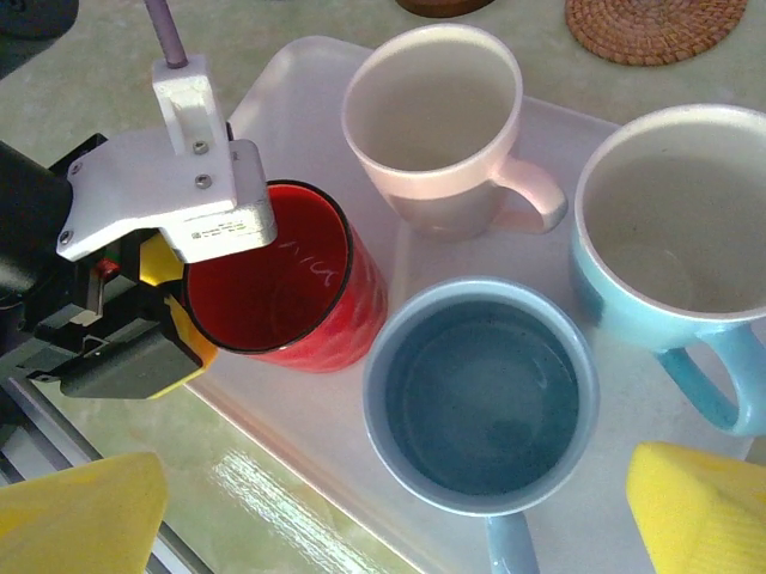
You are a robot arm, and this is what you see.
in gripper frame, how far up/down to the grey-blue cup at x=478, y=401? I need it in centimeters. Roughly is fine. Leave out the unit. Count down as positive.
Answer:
+9
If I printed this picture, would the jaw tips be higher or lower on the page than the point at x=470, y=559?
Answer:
Higher.
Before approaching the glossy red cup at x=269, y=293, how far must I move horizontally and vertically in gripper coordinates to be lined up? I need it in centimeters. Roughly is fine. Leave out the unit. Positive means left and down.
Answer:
+7, +5
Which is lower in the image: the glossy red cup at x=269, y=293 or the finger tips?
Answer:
The finger tips.
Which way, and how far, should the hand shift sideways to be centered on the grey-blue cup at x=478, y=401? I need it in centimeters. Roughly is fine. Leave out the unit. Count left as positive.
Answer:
-5
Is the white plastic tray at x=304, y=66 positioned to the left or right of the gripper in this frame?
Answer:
left
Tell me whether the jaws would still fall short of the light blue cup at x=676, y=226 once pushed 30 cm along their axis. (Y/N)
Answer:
N.
